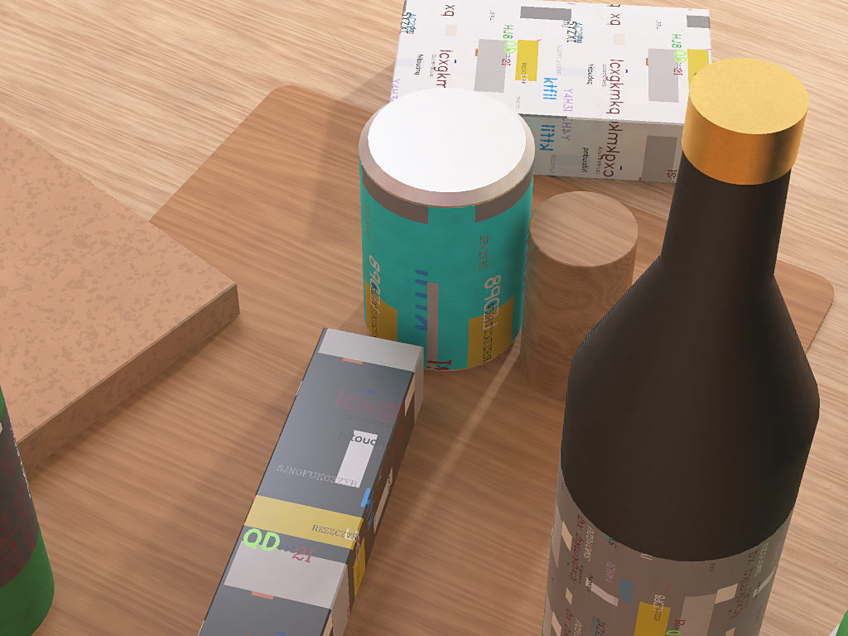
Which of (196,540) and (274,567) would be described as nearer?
(274,567)

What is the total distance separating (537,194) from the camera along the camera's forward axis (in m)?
0.840

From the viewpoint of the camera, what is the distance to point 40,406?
2.352 feet

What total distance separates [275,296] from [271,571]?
0.602 ft

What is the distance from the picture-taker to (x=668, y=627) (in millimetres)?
537

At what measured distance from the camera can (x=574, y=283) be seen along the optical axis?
692 mm

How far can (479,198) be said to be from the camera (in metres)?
0.681

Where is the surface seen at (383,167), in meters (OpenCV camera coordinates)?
(-0.016, -0.062, 0.689)

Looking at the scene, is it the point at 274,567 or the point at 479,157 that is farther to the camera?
the point at 479,157

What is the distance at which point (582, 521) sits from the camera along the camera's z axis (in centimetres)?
52.4

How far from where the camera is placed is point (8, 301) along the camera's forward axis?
758 mm

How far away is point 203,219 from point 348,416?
17.7 cm

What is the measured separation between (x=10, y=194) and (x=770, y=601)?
0.402 metres

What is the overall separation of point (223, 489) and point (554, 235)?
0.580ft

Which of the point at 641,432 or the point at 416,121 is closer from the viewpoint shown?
the point at 641,432

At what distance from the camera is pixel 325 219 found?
827mm

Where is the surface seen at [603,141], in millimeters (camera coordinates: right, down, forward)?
(88, -87, 828)
